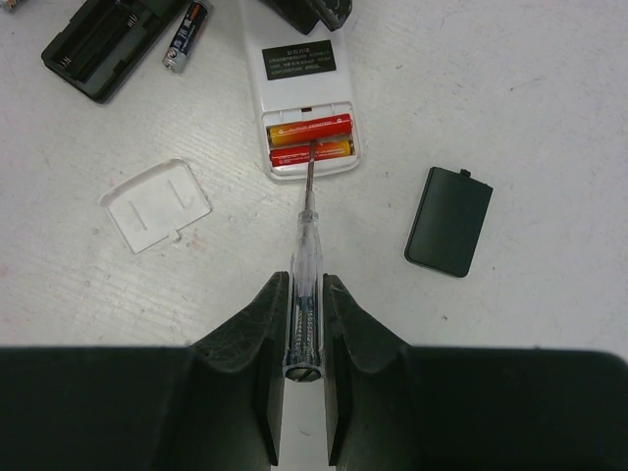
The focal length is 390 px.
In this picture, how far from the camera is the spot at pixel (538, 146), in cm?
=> 23.2 cm
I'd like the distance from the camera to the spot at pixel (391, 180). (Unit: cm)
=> 22.2 cm
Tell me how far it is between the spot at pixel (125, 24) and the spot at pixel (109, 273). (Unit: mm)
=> 132 mm
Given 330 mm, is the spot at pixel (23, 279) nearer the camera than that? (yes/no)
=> yes
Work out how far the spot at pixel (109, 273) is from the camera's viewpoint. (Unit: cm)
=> 20.5 cm
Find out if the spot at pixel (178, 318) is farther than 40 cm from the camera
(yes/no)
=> no
